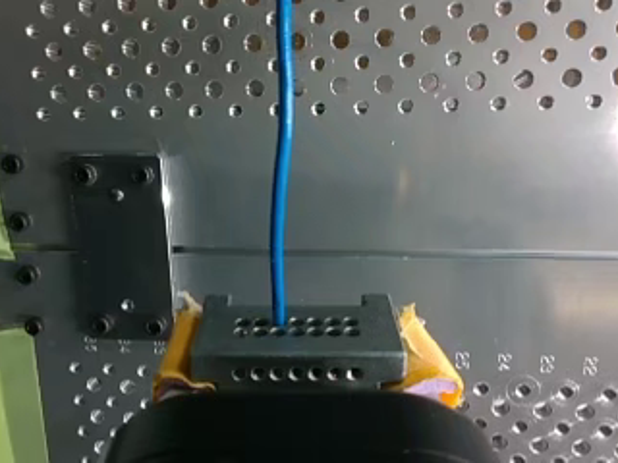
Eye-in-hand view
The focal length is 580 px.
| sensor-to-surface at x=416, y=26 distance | 26cm |
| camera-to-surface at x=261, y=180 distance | 29cm |
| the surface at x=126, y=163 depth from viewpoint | 29cm |
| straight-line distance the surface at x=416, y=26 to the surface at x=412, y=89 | 3cm |
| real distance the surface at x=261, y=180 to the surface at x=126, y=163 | 7cm |
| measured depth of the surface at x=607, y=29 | 25cm |
